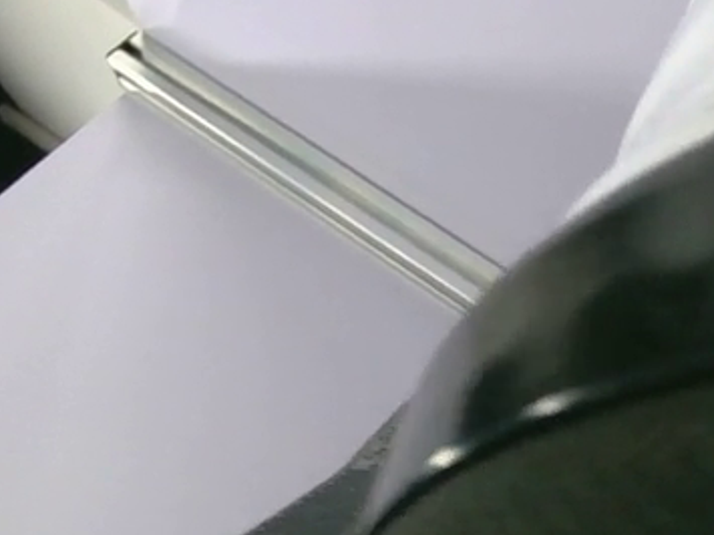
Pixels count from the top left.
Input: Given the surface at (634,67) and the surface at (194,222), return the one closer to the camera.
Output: the surface at (634,67)
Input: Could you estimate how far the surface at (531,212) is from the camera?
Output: around 46.7 cm
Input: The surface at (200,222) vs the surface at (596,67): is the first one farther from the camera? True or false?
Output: true
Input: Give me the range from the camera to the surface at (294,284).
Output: around 58.7 cm
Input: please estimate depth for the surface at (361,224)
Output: around 57.6 cm
